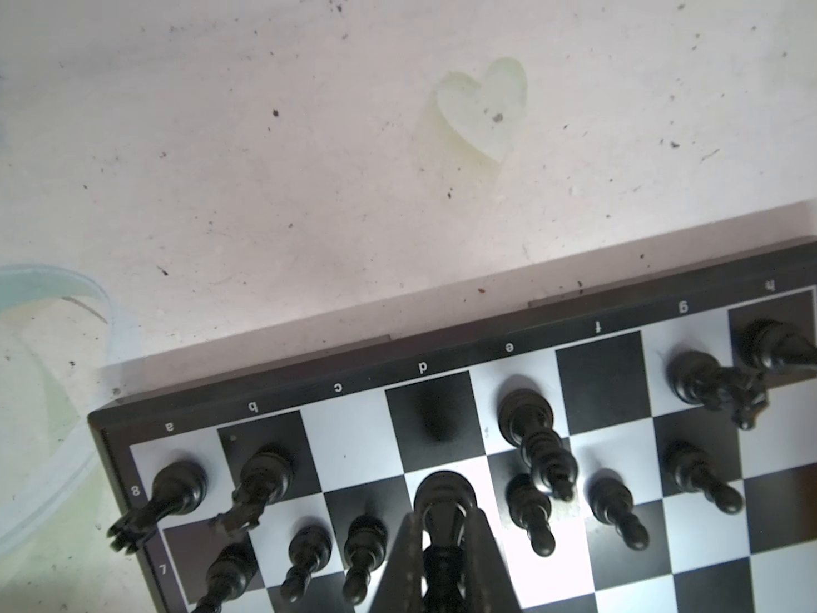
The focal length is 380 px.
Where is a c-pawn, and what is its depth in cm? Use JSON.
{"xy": [365, 549], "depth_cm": 13.8}
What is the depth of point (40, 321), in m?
0.148
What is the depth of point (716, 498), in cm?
12.4
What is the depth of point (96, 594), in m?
0.165
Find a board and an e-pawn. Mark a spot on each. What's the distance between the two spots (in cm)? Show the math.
Board: pixel (676, 577), depth ≈ 15.0 cm
E-pawn: pixel (529, 513), depth ≈ 13.3 cm
Gap in the image plane ≈ 7.0 cm
Depth gap = 15.0 - 13.3 = 1.7 cm
Total distance = √(gap in the image plane² + depth gap²) = √(7.0² + 1.7²) = 7.2 cm
